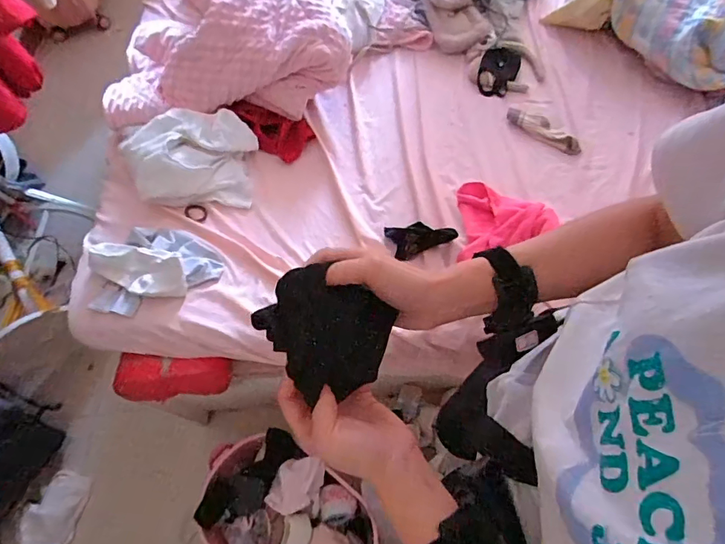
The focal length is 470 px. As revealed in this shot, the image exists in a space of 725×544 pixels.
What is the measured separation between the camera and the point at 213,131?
968 millimetres

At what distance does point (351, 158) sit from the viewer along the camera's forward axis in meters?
1.062

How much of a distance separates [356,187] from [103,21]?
2.152 meters

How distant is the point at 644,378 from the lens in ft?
0.798

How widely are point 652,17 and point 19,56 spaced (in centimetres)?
167.8

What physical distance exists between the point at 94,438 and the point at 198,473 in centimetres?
31.8

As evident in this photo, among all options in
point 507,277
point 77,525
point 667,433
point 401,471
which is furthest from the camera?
point 77,525

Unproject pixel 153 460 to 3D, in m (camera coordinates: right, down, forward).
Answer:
(-0.628, 0.570, 1.447)

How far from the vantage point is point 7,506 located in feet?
4.227

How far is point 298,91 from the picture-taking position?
3.427 feet

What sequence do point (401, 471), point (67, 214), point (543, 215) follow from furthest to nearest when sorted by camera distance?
point (67, 214), point (543, 215), point (401, 471)

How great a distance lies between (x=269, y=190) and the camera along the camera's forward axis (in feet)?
3.273

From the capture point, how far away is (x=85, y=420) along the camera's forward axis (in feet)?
4.677

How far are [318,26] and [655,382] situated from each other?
3.273ft

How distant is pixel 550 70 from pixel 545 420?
1.066 m

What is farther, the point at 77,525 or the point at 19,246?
the point at 19,246

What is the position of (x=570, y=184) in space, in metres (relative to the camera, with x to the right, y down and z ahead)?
(0.458, -0.193, 0.997)

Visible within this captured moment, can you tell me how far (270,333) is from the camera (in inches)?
15.10

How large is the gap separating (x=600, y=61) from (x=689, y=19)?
19.8 centimetres

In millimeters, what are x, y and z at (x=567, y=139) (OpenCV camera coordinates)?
(464, -301, 1029)

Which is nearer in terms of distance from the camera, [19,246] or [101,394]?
[101,394]

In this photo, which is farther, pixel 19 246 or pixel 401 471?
pixel 19 246

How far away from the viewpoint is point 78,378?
144.6 cm
